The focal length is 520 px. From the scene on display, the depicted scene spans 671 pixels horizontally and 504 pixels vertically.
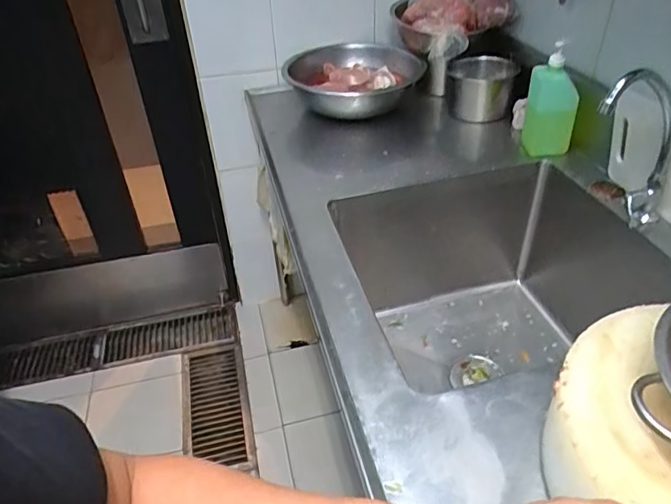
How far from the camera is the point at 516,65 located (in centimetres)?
128.6

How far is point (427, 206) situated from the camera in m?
1.154

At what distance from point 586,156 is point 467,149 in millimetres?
300

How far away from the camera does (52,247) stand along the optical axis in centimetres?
169.5

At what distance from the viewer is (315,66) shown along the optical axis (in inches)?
56.29

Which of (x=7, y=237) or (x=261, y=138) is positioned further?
(x=7, y=237)

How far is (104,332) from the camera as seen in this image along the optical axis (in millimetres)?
1917

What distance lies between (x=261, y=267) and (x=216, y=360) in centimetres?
37.8

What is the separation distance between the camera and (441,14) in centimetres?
125.6

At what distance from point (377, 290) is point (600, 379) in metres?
0.731

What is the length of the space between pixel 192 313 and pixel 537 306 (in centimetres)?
127.6

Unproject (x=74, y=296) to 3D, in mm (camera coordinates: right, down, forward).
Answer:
(-921, 157, 1823)

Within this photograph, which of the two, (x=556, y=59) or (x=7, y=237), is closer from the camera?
(x=556, y=59)

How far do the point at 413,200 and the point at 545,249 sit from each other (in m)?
0.370

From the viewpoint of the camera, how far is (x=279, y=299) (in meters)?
2.002

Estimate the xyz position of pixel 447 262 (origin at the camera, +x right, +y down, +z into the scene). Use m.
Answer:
(0.275, 0.027, 1.265)

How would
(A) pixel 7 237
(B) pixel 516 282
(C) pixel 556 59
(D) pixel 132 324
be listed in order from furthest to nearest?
(D) pixel 132 324, (A) pixel 7 237, (B) pixel 516 282, (C) pixel 556 59

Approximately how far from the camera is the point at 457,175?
3.633 feet

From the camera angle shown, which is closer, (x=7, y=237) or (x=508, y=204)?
(x=508, y=204)

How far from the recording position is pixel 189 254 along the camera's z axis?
182.7 centimetres

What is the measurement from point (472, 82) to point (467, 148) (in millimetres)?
162

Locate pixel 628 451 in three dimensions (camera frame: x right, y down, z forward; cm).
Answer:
(27.8, 18.9, 49.0)

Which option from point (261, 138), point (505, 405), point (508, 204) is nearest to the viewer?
point (505, 405)
